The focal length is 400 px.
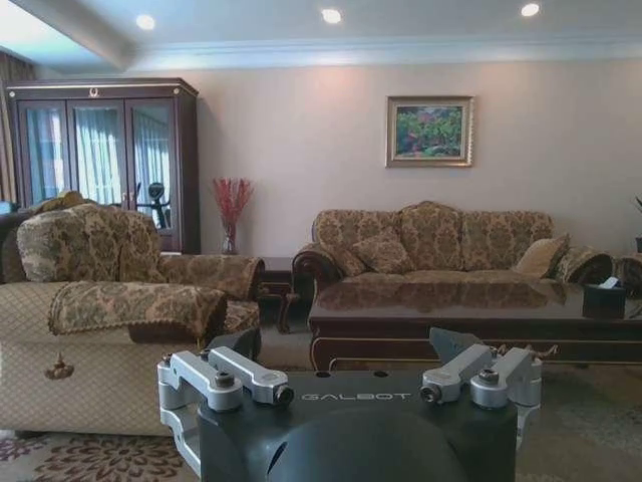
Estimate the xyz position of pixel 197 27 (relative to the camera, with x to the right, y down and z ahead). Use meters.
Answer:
(-1.093, -1.886, 3.375)

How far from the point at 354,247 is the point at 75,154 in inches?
101.70

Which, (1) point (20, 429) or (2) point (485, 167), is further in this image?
(2) point (485, 167)

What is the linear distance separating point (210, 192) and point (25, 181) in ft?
5.31

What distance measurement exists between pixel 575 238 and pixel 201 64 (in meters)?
3.85

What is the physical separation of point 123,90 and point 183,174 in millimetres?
846

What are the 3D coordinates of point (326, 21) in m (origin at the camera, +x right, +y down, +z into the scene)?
(0.020, -1.892, 3.303)

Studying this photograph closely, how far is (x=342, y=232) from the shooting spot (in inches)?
136.45

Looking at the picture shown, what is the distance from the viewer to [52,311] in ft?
4.69

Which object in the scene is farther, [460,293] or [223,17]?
[223,17]

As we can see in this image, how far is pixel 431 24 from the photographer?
3352 mm

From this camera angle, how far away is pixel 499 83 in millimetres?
3603

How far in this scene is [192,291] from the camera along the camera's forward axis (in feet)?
4.91

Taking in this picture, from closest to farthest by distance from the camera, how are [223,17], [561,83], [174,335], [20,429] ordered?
[174,335] < [20,429] < [223,17] < [561,83]

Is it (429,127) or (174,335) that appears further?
(429,127)

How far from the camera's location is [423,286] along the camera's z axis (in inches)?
94.02

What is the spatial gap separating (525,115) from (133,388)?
12.316ft

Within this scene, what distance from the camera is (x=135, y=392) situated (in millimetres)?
1587

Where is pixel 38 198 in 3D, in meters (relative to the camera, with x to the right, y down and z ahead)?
(-2.541, -0.432, 3.485)

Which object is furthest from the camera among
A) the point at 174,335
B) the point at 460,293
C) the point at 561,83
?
the point at 561,83

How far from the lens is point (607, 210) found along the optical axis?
3644mm

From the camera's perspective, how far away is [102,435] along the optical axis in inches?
66.33

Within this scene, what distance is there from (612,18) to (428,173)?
189.0 centimetres
